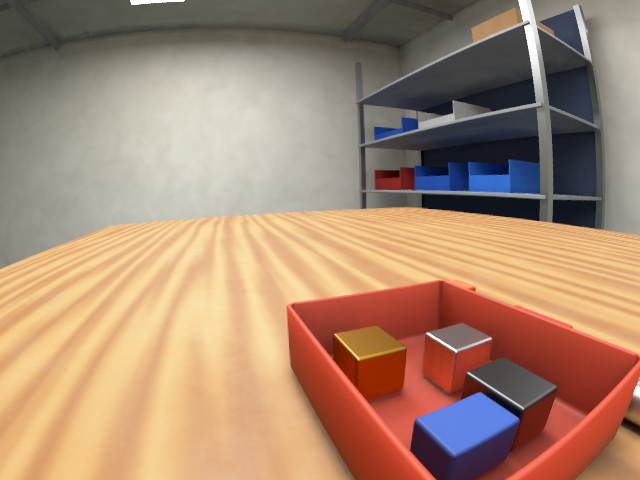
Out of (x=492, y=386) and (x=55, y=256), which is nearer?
(x=492, y=386)

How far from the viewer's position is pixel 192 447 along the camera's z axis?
12.5cm

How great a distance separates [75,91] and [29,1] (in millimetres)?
1556

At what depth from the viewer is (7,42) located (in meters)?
2.37

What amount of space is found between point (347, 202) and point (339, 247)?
160.46 inches

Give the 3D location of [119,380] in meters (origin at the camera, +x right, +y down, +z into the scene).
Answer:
(-0.130, 0.091, 0.174)

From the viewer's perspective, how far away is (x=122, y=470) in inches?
4.02

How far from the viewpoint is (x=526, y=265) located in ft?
1.42

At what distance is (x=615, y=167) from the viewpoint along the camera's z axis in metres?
1.88

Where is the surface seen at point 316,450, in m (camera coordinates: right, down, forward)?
(-0.002, 0.094, 0.128)

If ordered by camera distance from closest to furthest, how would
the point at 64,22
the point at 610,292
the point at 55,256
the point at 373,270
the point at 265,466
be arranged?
the point at 265,466
the point at 610,292
the point at 373,270
the point at 55,256
the point at 64,22

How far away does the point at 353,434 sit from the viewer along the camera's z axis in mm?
106

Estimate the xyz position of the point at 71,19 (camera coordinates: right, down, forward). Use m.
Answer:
(-2.970, -2.636, 2.543)

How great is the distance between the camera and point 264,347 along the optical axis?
233 millimetres

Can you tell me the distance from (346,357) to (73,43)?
5202 mm

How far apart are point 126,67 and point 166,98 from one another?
29.82 inches

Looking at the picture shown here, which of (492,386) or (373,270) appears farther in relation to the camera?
(373,270)

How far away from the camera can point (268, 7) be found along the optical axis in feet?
10.86

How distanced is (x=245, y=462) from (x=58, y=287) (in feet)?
1.39

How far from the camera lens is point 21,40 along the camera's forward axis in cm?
248.9

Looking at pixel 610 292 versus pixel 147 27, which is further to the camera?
pixel 147 27

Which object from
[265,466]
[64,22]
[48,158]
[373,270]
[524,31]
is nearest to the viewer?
[265,466]

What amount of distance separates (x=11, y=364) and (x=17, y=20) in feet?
15.14
